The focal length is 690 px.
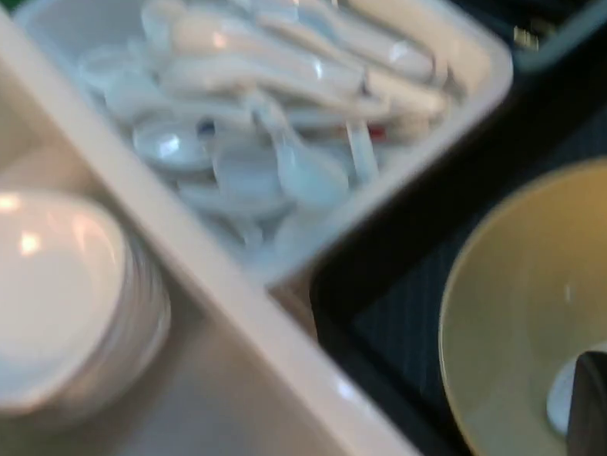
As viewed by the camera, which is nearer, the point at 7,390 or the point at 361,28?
the point at 7,390

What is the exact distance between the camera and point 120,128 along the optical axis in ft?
1.585

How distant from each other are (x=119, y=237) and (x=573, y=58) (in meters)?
0.347

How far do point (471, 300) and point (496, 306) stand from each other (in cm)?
2.1

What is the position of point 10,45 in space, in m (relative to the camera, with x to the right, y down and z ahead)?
(-0.171, -0.107, 0.428)

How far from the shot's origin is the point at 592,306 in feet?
1.272

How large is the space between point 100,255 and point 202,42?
16.9 centimetres

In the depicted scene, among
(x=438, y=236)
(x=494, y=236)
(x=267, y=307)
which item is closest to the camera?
(x=267, y=307)

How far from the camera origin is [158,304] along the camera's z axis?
17.29 inches

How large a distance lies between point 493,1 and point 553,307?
0.857ft

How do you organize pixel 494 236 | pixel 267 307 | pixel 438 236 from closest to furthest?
pixel 267 307, pixel 494 236, pixel 438 236

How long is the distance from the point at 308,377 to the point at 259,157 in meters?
0.205

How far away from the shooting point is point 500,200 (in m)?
0.463

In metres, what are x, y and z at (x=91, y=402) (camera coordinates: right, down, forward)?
(-0.120, 0.099, 0.410)

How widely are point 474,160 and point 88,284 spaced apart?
0.265m

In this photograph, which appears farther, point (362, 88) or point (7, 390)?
point (362, 88)

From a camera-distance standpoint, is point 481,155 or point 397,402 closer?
point 397,402

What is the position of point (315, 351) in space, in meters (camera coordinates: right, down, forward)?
(0.005, 0.052, 0.292)

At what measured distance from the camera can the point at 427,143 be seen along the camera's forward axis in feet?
1.412

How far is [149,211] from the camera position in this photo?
0.346 meters

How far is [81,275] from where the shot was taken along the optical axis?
397 mm

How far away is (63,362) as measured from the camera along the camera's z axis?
36.6 cm

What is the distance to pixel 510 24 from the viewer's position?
515 mm
